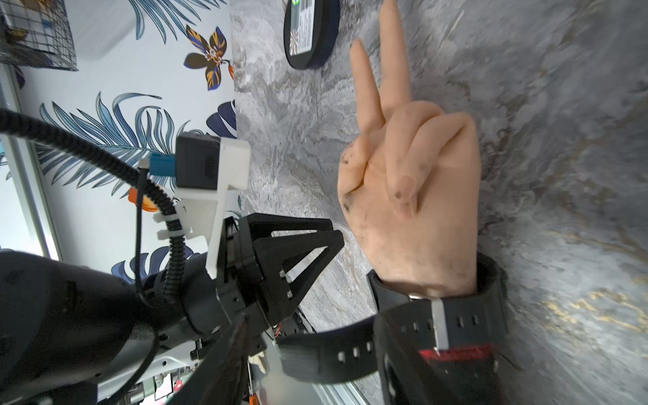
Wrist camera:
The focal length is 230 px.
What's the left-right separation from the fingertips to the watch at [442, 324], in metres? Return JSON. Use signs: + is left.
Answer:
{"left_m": -0.062}
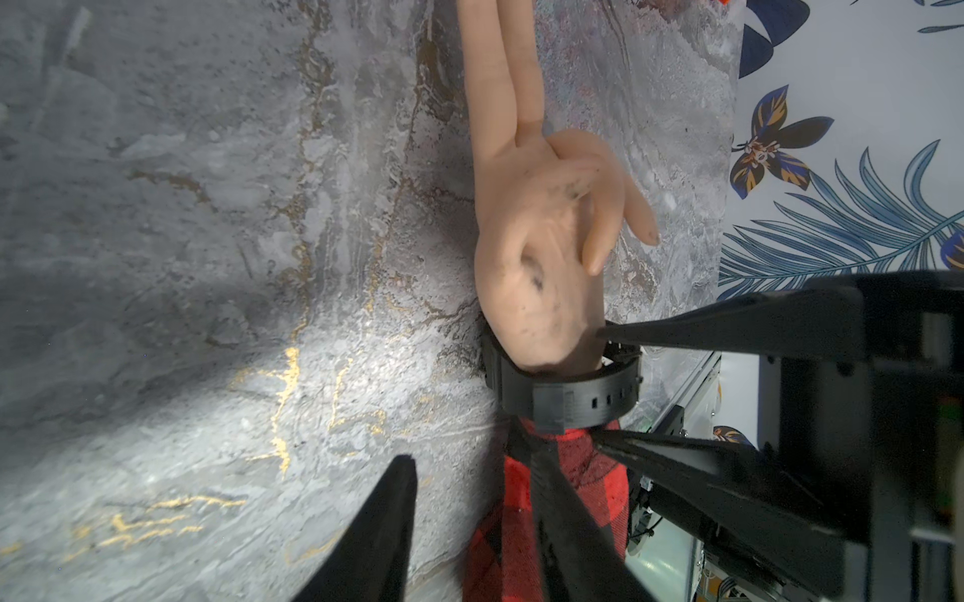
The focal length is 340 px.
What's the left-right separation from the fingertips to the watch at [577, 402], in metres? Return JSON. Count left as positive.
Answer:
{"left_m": -0.043}
